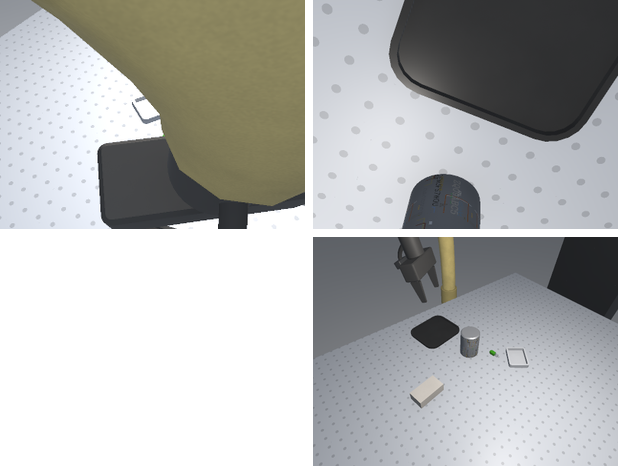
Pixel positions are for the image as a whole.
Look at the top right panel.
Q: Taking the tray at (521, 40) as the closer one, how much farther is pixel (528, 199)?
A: About 8cm
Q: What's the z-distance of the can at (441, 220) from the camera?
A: About 31cm
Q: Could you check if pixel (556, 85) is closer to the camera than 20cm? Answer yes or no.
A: No
